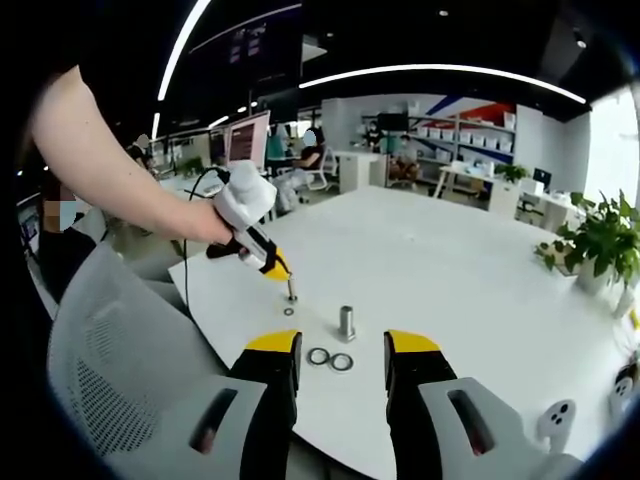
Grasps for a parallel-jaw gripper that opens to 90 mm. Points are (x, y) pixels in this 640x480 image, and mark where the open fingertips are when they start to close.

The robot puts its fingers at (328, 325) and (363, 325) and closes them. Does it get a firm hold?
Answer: Yes

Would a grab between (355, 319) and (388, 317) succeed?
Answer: No

